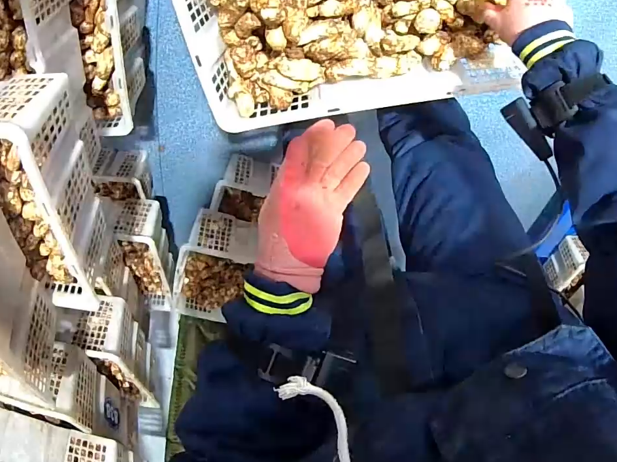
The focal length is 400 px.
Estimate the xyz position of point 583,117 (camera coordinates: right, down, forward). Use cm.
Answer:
(23.5, -9.6, 27.7)

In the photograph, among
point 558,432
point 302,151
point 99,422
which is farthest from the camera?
point 99,422

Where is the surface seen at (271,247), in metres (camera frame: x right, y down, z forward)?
(-0.031, 0.014, 0.344)

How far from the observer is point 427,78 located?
0.486m

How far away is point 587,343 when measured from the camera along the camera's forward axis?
0.192 metres

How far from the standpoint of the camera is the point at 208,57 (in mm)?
459

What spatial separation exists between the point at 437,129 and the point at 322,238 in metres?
0.360

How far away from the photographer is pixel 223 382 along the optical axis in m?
0.324

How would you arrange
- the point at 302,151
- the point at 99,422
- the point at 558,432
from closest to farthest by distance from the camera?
the point at 558,432, the point at 302,151, the point at 99,422

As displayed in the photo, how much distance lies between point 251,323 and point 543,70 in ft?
1.123

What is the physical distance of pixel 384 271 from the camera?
0.432m

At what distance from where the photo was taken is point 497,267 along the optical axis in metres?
0.441

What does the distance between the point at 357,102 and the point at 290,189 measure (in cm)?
22.6

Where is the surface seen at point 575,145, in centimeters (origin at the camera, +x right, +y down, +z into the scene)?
(23.0, -7.3, 28.8)

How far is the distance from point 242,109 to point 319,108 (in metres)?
0.103

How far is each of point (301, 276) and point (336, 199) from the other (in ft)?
0.282

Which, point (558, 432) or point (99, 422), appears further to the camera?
point (99, 422)

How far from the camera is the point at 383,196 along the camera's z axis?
0.714 metres

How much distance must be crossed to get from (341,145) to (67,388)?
65.3 centimetres

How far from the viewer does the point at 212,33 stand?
461mm

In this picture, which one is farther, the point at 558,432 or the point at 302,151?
the point at 302,151

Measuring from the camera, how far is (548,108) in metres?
0.319
